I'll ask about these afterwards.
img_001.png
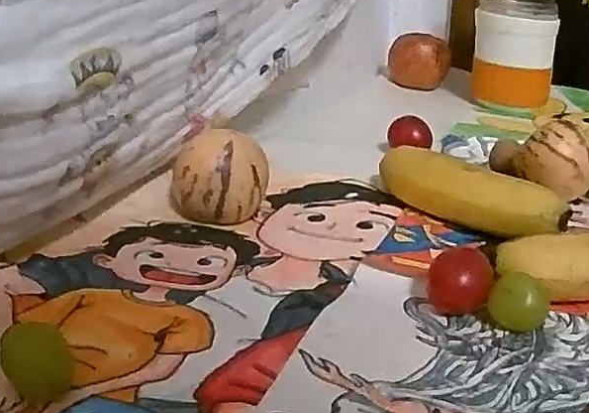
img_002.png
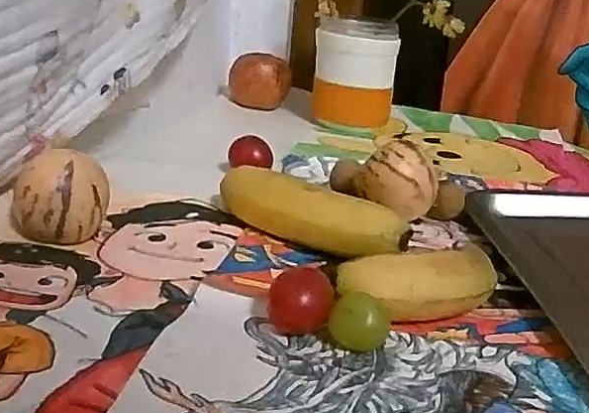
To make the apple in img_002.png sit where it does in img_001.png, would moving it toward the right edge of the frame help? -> yes
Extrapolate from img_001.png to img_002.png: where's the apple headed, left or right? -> left
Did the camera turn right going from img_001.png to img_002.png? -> yes
